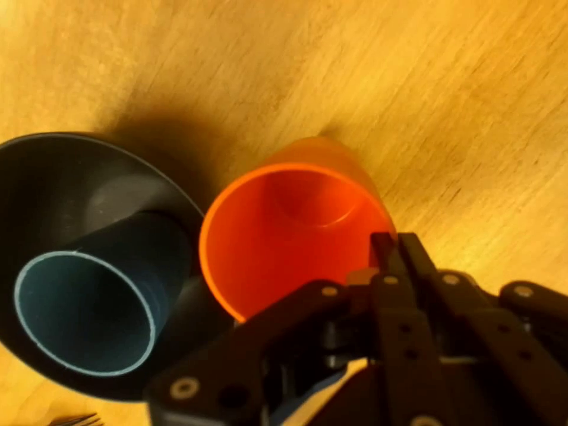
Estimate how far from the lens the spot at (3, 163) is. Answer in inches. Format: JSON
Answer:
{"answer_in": 9.7}
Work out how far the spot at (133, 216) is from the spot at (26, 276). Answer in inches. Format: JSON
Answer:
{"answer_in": 2.8}
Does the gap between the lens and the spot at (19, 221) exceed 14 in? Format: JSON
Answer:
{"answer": false}
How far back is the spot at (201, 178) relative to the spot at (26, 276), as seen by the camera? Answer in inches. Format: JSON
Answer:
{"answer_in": 2.1}
